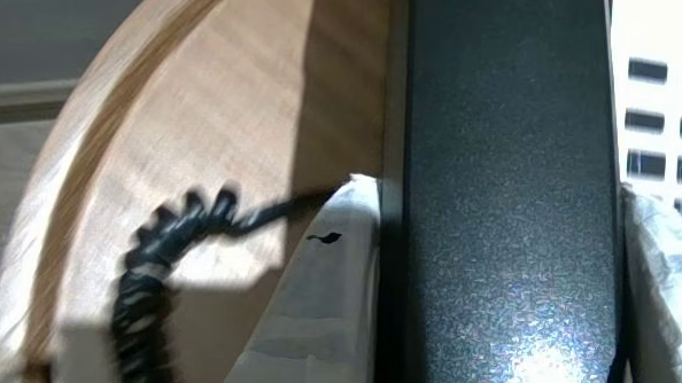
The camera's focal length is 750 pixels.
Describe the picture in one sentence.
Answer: A close, slightly blurry view looks down on a light wooden surface with a curved edge, where a coiled black cord runs toward white material beside a glossy dark panel.
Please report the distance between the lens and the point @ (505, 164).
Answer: roughly 4in
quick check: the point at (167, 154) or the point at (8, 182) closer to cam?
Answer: the point at (167, 154)
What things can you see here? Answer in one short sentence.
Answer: A coiled black cord, a rounded wooden surface, a long dark speckled panel, some white sheet-like material and a white piece with rectangular holes.
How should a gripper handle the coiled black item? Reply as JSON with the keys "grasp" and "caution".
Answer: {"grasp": "Close gently around the coiled part", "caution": "Move slowly and avoid pulling it taut, since the far end may be attached to something"}
